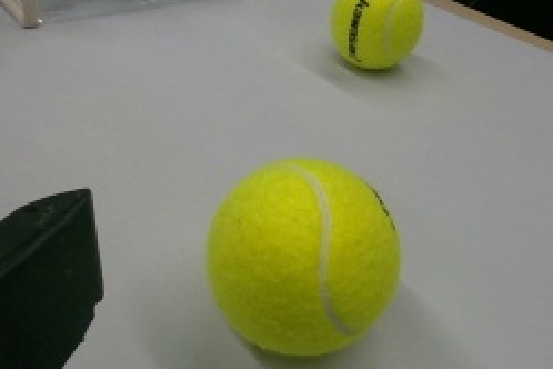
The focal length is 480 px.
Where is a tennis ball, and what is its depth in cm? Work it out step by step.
Location: (305, 254)
Edges: (303, 161), (303, 354)
Size in the image = 354 - 161 = 193 px
Physical size: about 6.0 cm
Distance = focal length * physical size / size in the image = 480 * 6.0 / 193 = 14.9 cm
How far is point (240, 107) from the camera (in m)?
0.30
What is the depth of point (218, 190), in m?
0.24
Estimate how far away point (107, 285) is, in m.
0.19
